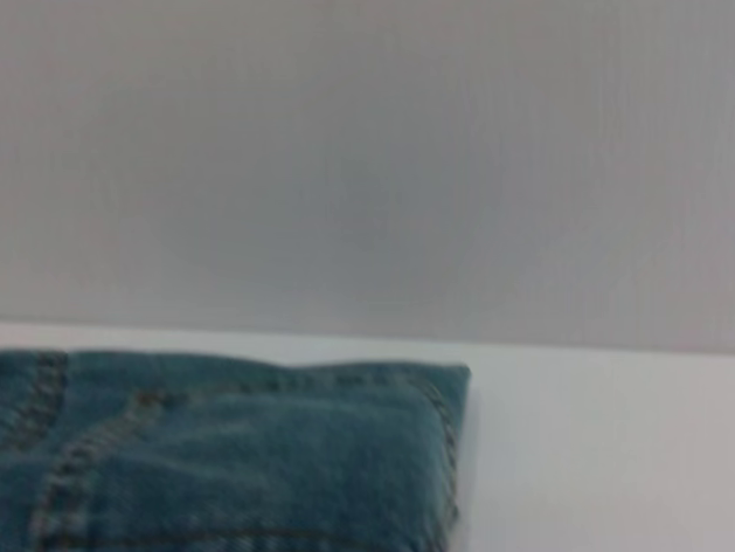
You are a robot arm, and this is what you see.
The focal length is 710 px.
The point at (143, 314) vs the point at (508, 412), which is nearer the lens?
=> The point at (508, 412).
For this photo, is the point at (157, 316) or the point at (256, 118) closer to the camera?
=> The point at (256, 118).
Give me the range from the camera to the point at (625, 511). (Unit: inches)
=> 9.7 inches.
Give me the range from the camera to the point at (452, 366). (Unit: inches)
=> 12.8 inches.
